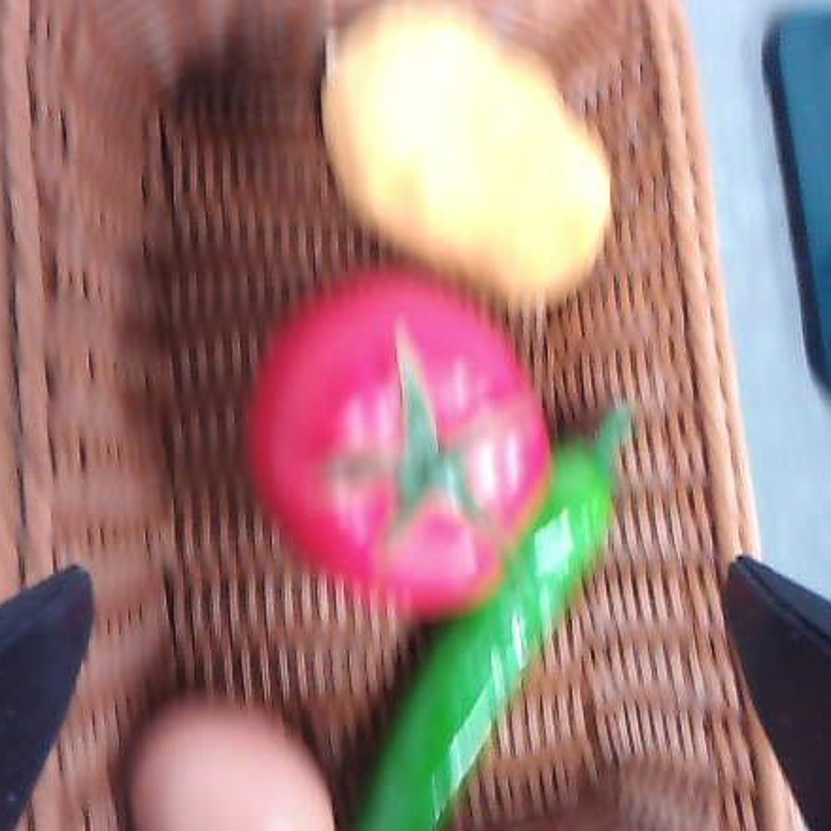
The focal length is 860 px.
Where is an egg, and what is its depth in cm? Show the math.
Position in the image: (229, 773)
Edges: (129, 764), (318, 764)
Apparent size = 318 − 129 = 189 px
Real size ≈ 4.9 cm
Depth = focal length × real size ÷ apparent size = 860 × 4.9 ÷ 189 = 22.3 cm
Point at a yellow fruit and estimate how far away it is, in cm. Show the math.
Position in the image: (463, 144)
Edges: (327, 53), (599, 245)
Apparent size = √((599 − 327)² + (245 − 53)²) = 333 px
Real size ≈ 9.8 cm
Depth = focal length × real size ÷ apparent size = 860 × 9.8 ÷ 333 = 25.3 cm
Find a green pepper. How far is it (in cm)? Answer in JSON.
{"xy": [503, 654], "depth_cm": 24.9}
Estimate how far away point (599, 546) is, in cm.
27.7
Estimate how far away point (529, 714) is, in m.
0.277
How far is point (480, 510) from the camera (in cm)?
21.6
